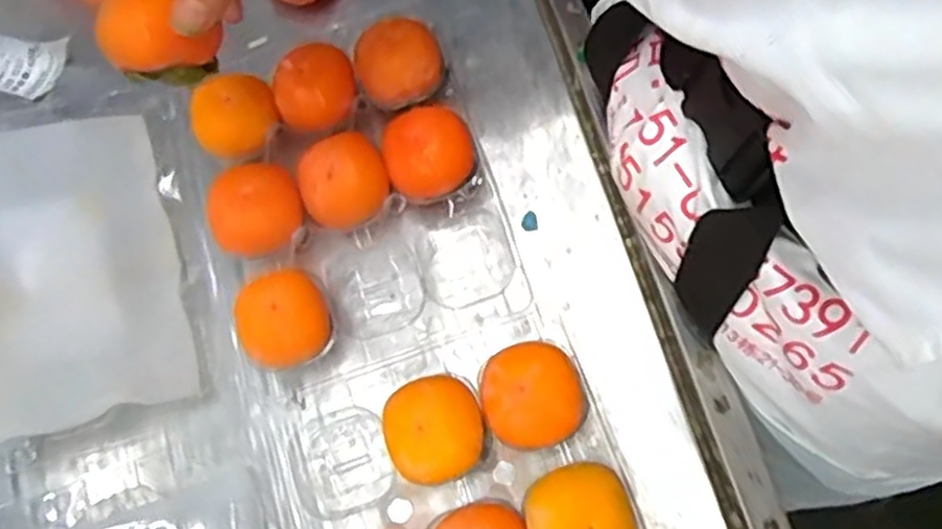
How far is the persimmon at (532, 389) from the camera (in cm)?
41.3
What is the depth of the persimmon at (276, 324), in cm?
44.1
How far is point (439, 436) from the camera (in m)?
0.394
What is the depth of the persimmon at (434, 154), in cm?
46.6
